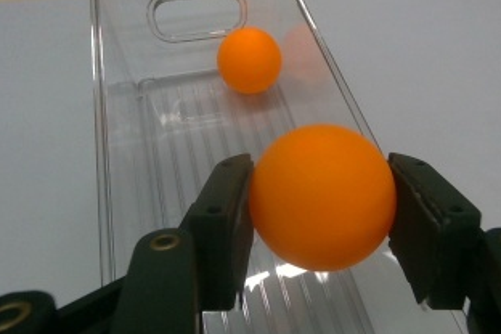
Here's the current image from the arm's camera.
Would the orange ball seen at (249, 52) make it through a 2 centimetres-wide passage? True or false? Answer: False
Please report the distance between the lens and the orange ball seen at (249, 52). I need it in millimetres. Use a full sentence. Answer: The orange ball seen at (249, 52) sits 201 millimetres from the camera.
